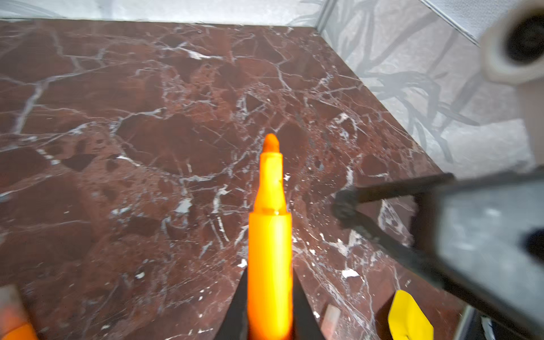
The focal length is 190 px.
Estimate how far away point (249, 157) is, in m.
0.308
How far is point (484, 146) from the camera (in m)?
0.459
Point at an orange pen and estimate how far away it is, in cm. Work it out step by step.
Location: (270, 235)
Opposite edges: (248, 236), (291, 237)
Size in pixels = sqrt((291 - 248)**2 + (237 - 236)**2) = 43 px
True size ~ 1.4 cm
Depth = focal length * true size / size in pixels = 190 * 1.4 / 43 = 6.2 cm
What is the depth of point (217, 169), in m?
0.280
